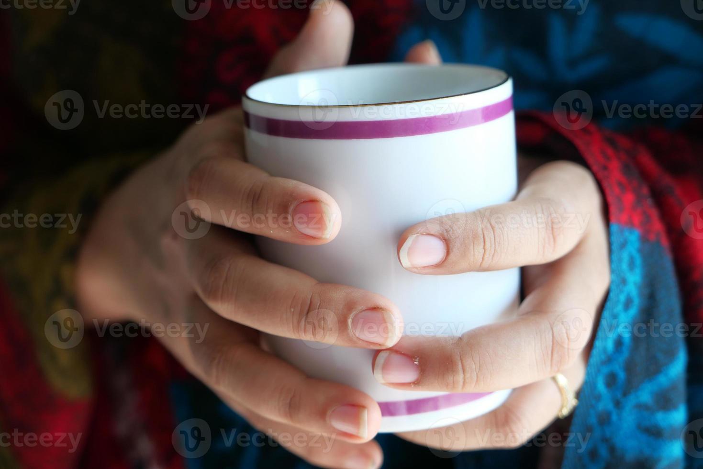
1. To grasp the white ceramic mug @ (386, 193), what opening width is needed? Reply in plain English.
Probably around 7.8 cm.
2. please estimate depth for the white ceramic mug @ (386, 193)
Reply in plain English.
It's 26.0 cm away.
